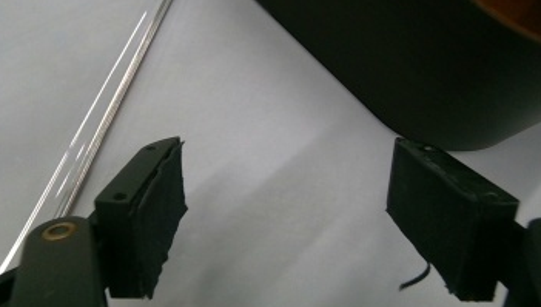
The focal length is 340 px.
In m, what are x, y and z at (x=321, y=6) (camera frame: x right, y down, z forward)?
(0.019, -0.056, 0.127)

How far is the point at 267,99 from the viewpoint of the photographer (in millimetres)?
145

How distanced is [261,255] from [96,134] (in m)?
0.080

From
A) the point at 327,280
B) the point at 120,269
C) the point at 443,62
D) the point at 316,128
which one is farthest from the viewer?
the point at 316,128

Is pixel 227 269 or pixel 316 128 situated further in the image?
pixel 316 128

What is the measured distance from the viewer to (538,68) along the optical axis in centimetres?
8.7

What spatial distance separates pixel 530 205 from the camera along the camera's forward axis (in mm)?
143

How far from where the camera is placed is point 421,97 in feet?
0.392

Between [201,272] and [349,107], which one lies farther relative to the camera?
[349,107]

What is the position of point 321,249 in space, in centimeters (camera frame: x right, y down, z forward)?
(1.9, 3.5, 12.6)

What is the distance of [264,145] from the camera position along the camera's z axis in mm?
138

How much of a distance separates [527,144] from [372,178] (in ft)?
0.252

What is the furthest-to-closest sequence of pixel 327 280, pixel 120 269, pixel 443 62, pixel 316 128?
pixel 316 128, pixel 327 280, pixel 443 62, pixel 120 269

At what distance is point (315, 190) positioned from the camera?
13.4 centimetres

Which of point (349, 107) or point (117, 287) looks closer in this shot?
point (117, 287)

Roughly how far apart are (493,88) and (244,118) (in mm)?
87

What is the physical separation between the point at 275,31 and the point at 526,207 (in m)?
0.132

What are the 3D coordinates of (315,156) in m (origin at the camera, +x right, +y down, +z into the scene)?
(0.018, 0.001, 0.139)

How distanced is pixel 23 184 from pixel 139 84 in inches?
2.28

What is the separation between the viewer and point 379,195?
0.448 feet

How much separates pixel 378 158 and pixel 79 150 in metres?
0.121

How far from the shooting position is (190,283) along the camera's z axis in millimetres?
116

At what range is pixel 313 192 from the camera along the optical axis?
13.3cm
